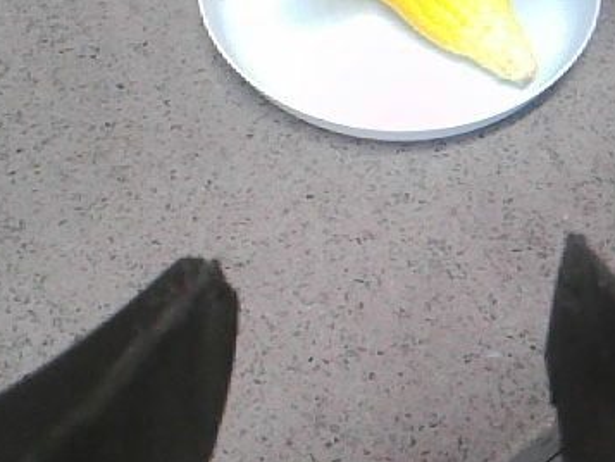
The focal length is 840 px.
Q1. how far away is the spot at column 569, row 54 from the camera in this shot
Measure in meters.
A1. 0.351 m

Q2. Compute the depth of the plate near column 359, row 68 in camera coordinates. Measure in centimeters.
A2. 36.8 cm

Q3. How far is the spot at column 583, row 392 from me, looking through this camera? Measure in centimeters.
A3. 10.8 cm

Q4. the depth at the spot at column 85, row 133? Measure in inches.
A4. 14.4 in

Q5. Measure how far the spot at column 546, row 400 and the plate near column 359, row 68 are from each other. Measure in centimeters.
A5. 16.1 cm

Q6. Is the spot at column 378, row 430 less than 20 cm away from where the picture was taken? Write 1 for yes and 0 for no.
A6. 0

